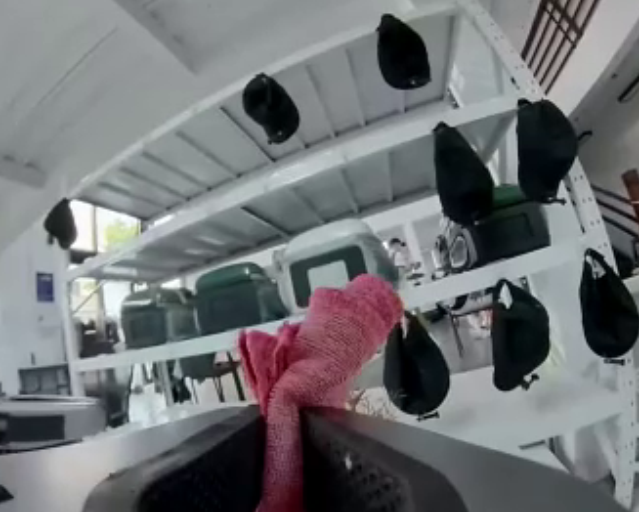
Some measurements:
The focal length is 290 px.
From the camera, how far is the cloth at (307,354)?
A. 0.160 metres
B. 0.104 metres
B. 0.104 metres
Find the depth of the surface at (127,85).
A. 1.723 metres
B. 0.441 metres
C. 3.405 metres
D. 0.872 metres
A. 1.723 metres
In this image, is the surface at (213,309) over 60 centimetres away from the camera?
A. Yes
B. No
A. Yes
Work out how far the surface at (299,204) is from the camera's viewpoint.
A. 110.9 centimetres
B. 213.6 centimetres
A. 110.9 centimetres
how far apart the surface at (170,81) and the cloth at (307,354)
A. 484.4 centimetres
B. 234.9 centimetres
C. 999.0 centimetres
B. 234.9 centimetres
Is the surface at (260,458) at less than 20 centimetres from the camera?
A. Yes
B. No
A. Yes
